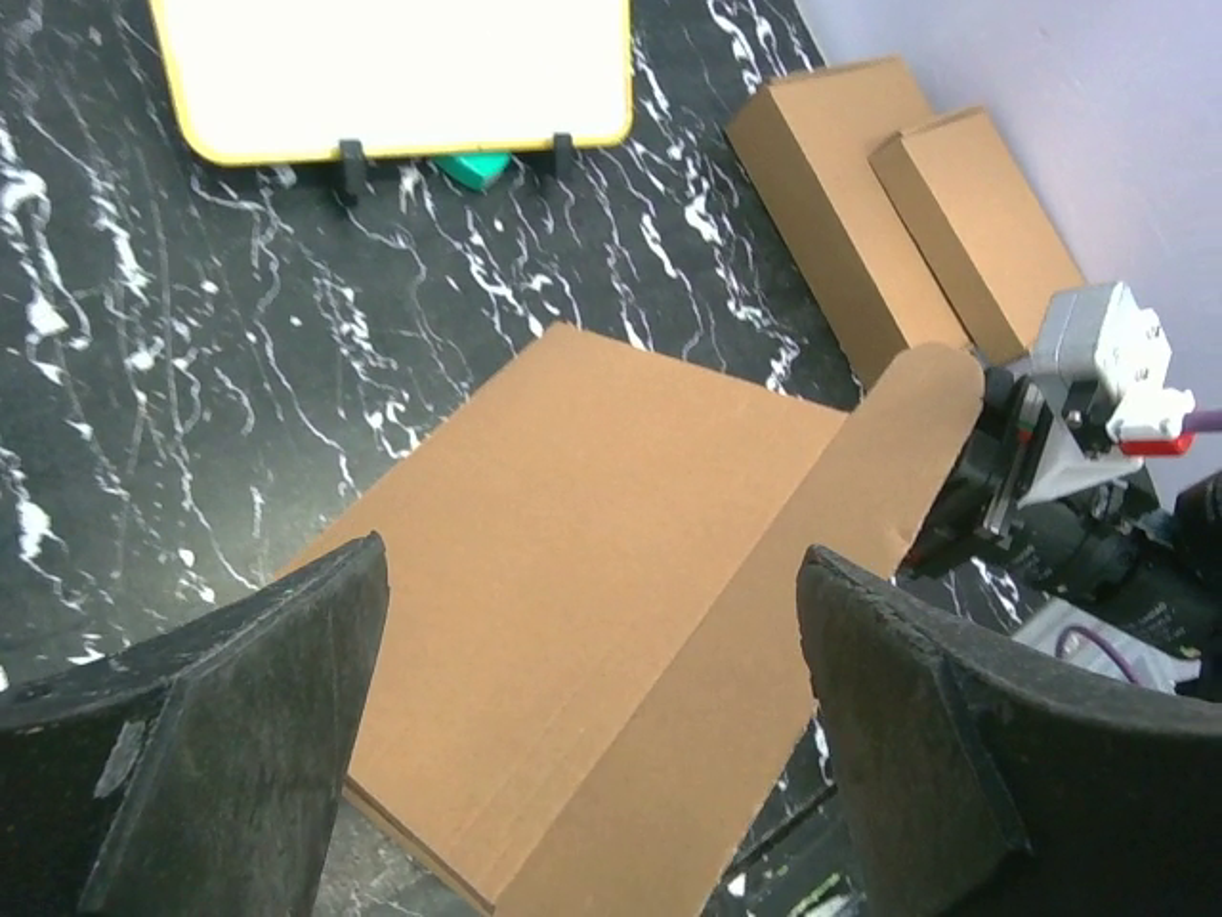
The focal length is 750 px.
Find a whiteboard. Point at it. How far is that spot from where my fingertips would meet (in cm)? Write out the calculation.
Where the fingertips would meet: at (588, 559), depth ≈ 14.9 cm
Whiteboard: at (277, 81), depth ≈ 41.7 cm
Forward = object depth - fingertip depth = 41.7 - 14.9 = 26.8 cm
Right of the fingertips ≈ -17.8 cm
Down from the fingertips ≈ -23.4 cm
Straight-line distance = sqrt(forward^2 + right^2 + down^2) = sqrt(26.8^2 + (-17.8)^2 + (-23.4)^2) = 39.8 cm
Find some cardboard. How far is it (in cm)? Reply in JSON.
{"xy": [587, 711], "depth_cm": 25.9}
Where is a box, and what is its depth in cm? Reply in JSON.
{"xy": [808, 132], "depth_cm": 58.5}
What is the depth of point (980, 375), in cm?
32.6
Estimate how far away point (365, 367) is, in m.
0.449
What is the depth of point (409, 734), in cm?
26.3
